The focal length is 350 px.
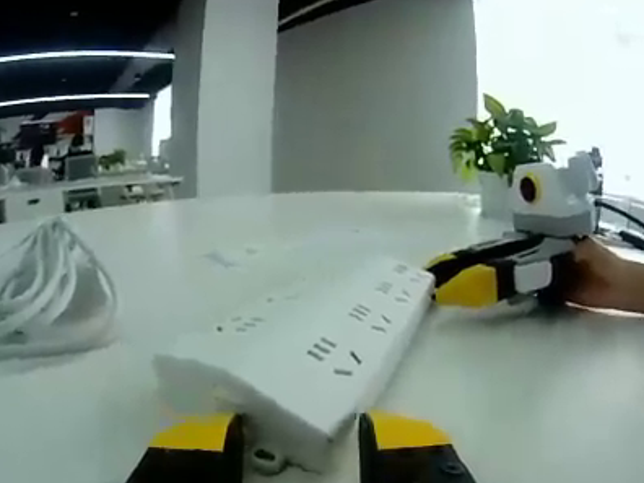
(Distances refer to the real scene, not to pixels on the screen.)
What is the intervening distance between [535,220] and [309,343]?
0.833 feet

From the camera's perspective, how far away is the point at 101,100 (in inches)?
160.55

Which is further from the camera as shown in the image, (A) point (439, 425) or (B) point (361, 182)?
(B) point (361, 182)

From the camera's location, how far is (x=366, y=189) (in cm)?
284.3

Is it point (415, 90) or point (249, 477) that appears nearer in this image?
point (249, 477)

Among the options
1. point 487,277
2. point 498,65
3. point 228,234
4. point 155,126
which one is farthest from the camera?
point 155,126

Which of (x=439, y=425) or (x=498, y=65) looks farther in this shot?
(x=498, y=65)

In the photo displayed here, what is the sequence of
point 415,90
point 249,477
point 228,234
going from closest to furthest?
point 249,477 → point 228,234 → point 415,90

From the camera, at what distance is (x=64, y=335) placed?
0.506ft

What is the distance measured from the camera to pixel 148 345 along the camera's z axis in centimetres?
18.4

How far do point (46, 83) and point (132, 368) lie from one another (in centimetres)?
551.6

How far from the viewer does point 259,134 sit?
289.2cm

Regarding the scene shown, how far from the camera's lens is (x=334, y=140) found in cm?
298.5

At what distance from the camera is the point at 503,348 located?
0.197 meters

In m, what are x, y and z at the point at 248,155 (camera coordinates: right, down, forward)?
(-0.635, -0.754, 2.866)

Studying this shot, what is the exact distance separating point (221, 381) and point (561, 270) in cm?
27.4

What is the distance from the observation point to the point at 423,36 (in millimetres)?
2295

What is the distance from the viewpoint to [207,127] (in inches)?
101.63

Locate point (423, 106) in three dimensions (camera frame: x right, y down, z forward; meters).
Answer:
(0.798, -1.037, 2.420)

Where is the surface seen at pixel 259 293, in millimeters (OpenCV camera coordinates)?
(-53, 44, 286)

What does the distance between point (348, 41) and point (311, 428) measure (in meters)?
3.233

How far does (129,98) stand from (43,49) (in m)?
1.776

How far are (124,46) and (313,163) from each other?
298.8cm
